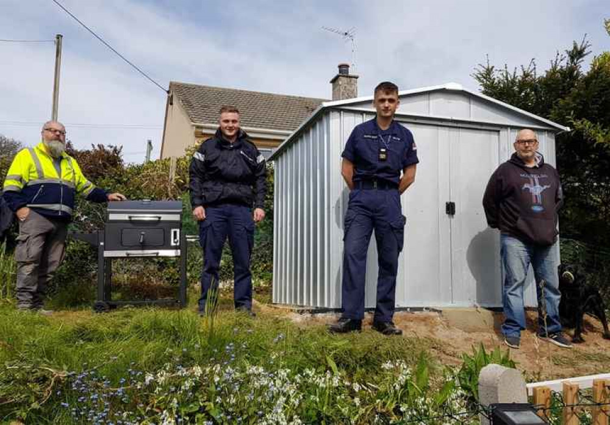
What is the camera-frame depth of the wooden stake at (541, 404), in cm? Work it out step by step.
Opposite edges: (545, 386), (543, 418)
True size across the view ~ 14.4 cm
Apparent size = sqrt((545 - 543)**2 + (418 - 386)**2) = 32 px
Focal length ~ 500 px
Distance from the camera = focal length * true size / apparent size = 500 * 14.4 / 32 = 225.0 cm
